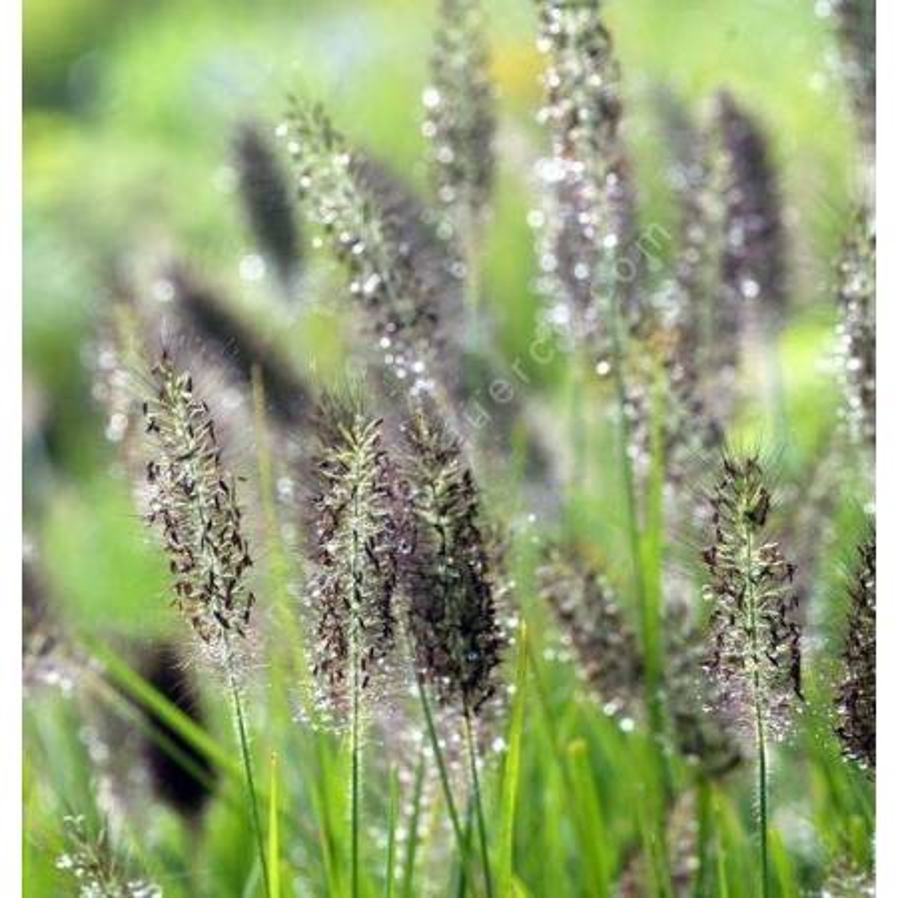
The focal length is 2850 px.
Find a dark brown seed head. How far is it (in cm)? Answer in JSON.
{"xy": [448, 569], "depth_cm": 79.5}
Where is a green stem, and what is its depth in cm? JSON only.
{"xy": [444, 775], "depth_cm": 84.5}
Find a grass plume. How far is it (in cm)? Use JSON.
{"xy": [861, 665], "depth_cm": 81.8}
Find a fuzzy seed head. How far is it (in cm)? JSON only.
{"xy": [354, 551], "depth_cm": 77.6}
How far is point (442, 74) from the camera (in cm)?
97.3
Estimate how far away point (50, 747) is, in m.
1.139
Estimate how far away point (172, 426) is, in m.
0.781
